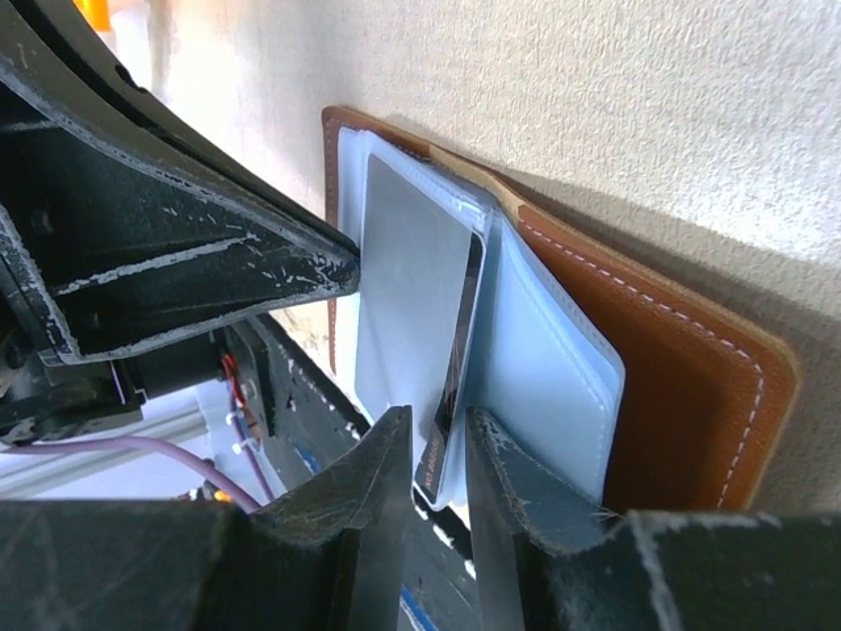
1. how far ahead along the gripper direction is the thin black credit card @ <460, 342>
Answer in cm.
0.6 cm
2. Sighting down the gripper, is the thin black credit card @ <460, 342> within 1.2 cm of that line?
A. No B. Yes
A.
